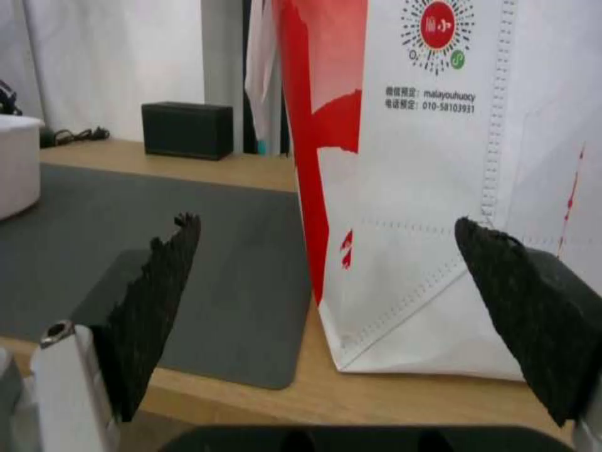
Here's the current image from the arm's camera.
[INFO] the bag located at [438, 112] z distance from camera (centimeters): 19.8
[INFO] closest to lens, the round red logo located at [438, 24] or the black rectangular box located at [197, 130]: round red logo
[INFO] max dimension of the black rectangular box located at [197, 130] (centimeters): 22.5
